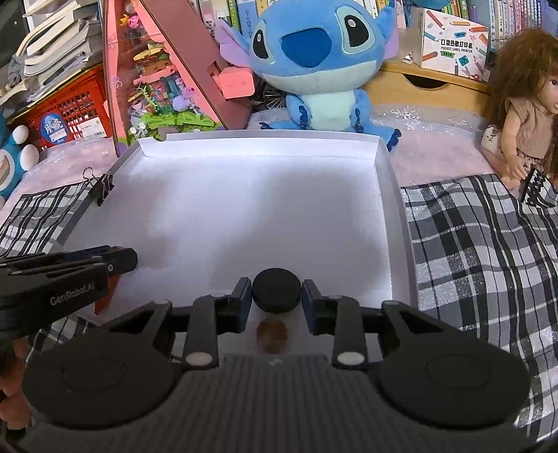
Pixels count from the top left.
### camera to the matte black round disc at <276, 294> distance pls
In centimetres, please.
Roughly 15.4 cm.

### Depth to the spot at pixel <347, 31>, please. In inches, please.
The camera is 7.3 in from the spot at pixel <347, 31>.

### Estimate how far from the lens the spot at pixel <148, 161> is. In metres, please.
Maybe 0.296 m.

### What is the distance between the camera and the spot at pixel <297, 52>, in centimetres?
Approximately 20.6 cm.

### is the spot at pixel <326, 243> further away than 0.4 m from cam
No.

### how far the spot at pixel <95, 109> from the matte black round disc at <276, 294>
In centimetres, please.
About 44.6 cm, straight-line.

